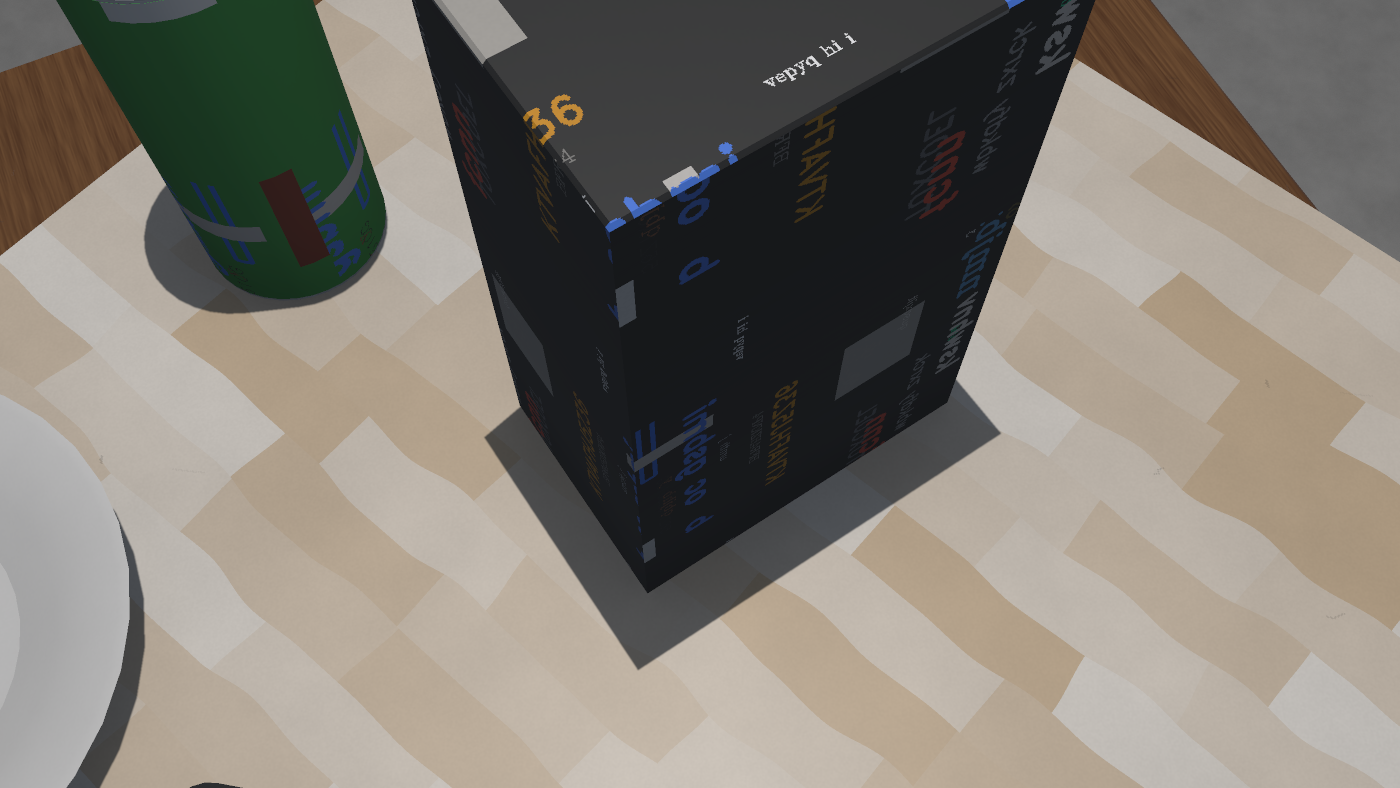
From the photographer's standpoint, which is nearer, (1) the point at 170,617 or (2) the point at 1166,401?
(1) the point at 170,617

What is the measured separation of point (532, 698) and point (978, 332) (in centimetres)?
16.2

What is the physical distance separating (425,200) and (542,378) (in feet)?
0.374

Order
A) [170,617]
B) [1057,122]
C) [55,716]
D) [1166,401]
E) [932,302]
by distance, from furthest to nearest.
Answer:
[1057,122] > [1166,401] > [170,617] > [55,716] > [932,302]

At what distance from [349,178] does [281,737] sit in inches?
5.80

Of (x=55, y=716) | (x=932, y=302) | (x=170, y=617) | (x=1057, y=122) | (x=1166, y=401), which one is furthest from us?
(x=1057, y=122)

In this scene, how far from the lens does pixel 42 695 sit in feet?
1.152

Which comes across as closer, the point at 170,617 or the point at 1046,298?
the point at 170,617

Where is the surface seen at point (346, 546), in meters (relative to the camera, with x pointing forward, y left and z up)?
(0.379, 0.095, -0.041)

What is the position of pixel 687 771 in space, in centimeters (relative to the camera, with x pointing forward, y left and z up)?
(35.3, 0.3, -9.4)

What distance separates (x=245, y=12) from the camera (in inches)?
12.21

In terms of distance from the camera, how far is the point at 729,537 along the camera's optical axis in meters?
0.376

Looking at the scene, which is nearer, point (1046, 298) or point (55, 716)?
point (55, 716)

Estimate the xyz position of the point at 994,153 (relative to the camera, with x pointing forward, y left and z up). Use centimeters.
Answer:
(27.6, -5.8, 4.7)

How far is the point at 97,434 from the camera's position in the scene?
393 millimetres

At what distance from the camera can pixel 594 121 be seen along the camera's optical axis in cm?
22.1

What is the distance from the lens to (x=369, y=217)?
1.322ft

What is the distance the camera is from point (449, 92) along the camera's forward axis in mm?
260

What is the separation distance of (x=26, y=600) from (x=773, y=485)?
0.196m

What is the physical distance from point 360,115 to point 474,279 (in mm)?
71

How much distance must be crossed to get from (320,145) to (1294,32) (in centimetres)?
120.1

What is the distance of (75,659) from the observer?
0.352 meters

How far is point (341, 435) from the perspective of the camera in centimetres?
39.3
